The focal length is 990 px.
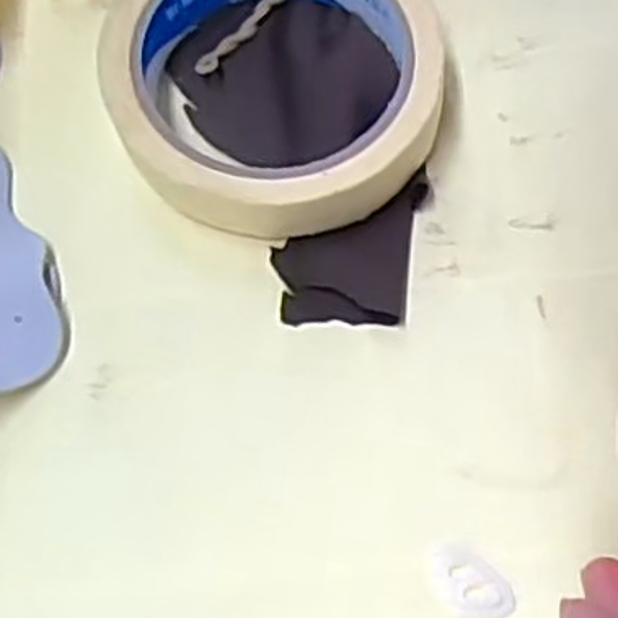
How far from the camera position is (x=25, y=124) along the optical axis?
326 mm

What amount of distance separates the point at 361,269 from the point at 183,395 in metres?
0.06

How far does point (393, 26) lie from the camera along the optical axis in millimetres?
316

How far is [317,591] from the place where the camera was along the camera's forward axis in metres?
0.26

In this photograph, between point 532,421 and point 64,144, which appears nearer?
point 532,421

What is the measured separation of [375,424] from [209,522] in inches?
2.06

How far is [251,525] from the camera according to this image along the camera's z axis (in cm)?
26.5

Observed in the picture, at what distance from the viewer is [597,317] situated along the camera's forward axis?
11.17 inches

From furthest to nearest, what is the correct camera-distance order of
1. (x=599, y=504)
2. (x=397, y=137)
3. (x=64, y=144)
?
(x=64, y=144) > (x=397, y=137) > (x=599, y=504)

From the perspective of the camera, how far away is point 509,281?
11.52 inches

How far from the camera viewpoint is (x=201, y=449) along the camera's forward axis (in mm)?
277

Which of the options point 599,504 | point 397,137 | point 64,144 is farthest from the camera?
point 64,144

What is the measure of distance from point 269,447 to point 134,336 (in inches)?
2.03

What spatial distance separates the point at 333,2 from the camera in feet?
1.10

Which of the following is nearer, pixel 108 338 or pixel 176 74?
pixel 108 338

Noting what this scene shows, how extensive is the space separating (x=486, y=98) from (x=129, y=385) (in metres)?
0.14

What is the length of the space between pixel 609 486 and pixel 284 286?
0.359ft

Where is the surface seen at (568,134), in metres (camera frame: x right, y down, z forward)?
(0.082, -0.055, 0.312)

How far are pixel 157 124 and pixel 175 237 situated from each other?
0.105 ft

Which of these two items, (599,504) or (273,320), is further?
(273,320)

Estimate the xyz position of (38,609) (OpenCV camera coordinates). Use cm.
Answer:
(-6.9, 7.8, 26.3)

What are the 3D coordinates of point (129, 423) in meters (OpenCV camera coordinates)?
(-0.048, 0.032, 0.281)

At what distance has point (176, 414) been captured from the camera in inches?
11.09
